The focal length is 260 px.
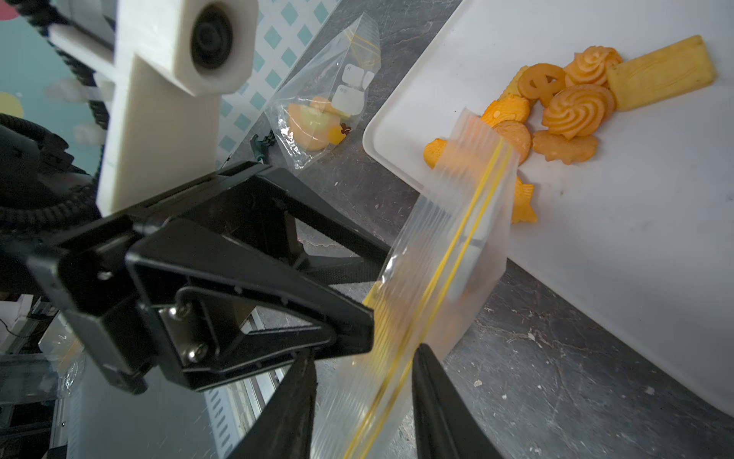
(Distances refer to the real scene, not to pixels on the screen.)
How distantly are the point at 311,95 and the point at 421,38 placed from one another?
0.18 metres

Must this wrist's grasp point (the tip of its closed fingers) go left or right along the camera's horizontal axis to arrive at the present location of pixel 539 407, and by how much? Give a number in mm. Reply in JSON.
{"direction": "right", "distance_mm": 129}

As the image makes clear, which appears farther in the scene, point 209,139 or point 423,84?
point 423,84

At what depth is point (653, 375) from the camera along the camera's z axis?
16.4cm

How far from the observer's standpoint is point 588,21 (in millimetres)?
255

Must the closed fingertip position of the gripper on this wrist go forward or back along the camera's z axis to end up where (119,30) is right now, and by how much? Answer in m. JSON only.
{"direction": "back", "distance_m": 0.020}

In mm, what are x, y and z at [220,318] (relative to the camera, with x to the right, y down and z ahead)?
(-56, 36, 103)

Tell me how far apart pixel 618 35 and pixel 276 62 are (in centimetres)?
59.0

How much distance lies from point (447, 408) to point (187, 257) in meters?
0.09

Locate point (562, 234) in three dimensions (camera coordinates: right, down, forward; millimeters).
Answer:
(166, 10, 210)

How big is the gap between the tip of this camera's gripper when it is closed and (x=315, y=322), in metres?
0.02

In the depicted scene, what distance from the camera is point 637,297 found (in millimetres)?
177

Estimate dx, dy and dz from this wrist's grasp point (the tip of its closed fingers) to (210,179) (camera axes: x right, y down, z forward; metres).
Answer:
(-0.074, -0.070, 0.030)

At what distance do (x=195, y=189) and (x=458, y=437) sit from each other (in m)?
0.12

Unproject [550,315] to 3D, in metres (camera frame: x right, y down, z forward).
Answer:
(0.147, 0.067, 0.199)

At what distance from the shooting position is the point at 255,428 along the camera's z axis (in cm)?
6.4

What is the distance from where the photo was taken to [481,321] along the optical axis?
0.726 feet

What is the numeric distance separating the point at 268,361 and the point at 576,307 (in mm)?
217

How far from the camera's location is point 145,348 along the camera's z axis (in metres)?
0.10

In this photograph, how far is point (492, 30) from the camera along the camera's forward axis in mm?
310

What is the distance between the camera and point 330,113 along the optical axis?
32.8 cm

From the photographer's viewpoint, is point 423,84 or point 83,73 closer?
point 83,73

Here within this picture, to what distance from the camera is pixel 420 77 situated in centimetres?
34.4

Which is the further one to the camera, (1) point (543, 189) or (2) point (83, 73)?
(1) point (543, 189)

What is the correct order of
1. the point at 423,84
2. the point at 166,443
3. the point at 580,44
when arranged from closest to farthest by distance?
the point at 580,44, the point at 423,84, the point at 166,443

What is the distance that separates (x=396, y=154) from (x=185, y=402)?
44.1 centimetres

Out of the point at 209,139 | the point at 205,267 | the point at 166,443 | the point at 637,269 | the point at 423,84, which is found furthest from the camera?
the point at 166,443
